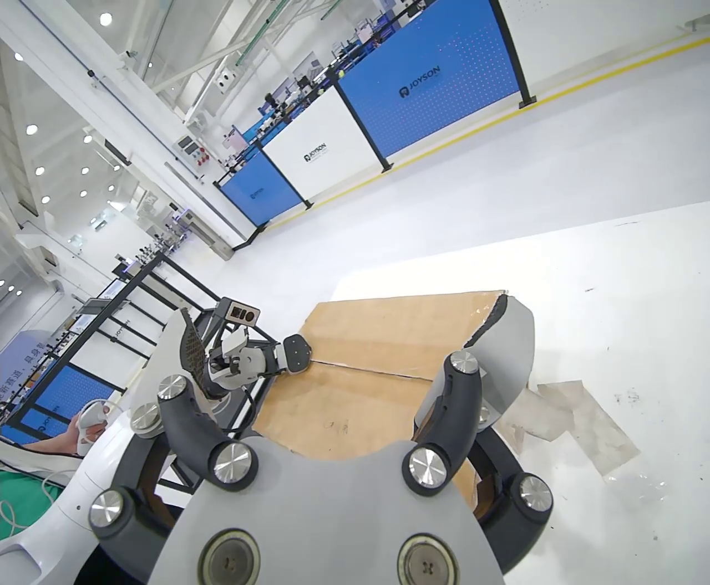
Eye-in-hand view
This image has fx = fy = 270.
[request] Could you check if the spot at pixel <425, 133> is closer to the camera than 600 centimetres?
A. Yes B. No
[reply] A
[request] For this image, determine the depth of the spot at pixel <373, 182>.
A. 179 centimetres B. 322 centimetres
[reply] B
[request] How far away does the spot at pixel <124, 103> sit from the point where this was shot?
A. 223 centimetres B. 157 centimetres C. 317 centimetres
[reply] C
